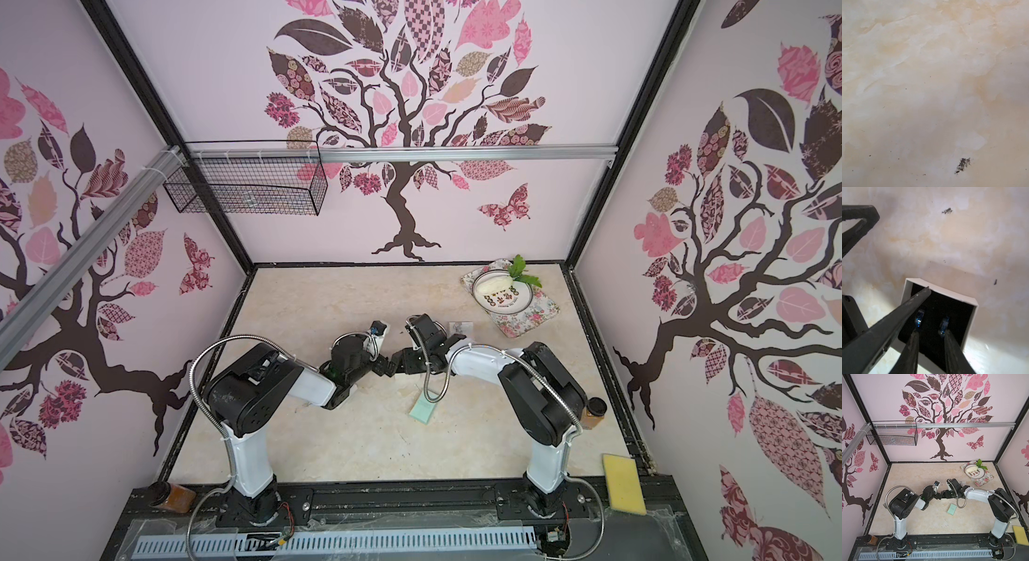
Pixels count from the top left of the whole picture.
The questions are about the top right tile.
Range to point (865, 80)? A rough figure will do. 24 cm
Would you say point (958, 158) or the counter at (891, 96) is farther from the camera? the counter at (891, 96)
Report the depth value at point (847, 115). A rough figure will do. 21 cm
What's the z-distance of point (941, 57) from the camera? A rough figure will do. 25 cm
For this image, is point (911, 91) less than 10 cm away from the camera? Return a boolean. false
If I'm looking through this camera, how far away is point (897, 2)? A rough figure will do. 34 cm
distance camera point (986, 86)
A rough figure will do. 21 cm
